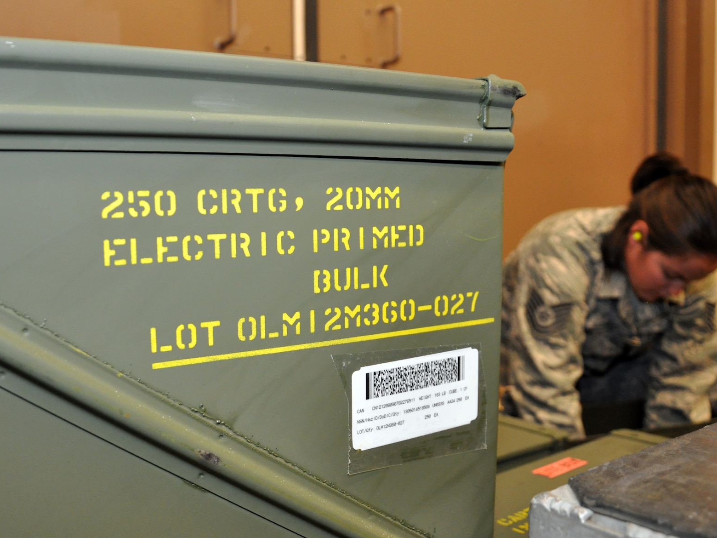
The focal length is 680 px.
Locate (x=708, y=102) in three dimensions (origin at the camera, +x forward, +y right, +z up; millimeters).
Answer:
(2635, 1355, 644)

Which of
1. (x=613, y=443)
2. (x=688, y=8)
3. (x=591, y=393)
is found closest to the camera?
(x=613, y=443)

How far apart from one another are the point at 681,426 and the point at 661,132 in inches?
61.2

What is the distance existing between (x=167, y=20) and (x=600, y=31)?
60.5 inches

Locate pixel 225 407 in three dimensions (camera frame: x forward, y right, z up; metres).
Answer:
(0.58, -0.11, -0.12)

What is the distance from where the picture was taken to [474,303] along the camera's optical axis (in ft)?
2.32

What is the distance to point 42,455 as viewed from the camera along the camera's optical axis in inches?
20.4

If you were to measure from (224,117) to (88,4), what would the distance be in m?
0.88

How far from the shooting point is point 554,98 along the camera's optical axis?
6.94 ft

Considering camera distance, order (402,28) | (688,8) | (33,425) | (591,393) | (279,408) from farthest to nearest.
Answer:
(688,8)
(591,393)
(402,28)
(279,408)
(33,425)

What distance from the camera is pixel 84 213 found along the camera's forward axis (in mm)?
518

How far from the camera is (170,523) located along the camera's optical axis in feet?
1.86

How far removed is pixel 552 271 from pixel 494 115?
100 centimetres

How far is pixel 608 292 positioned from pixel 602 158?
2.62ft

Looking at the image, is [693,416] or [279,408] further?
[693,416]

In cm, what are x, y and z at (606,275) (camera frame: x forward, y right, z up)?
(169, 62, -2)

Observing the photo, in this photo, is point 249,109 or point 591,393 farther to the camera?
point 591,393

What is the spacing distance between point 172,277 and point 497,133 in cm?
35

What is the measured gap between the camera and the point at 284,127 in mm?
573

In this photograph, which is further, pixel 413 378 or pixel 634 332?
pixel 634 332

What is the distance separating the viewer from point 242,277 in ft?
1.90

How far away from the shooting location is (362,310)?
0.64m

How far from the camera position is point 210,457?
1.87 feet
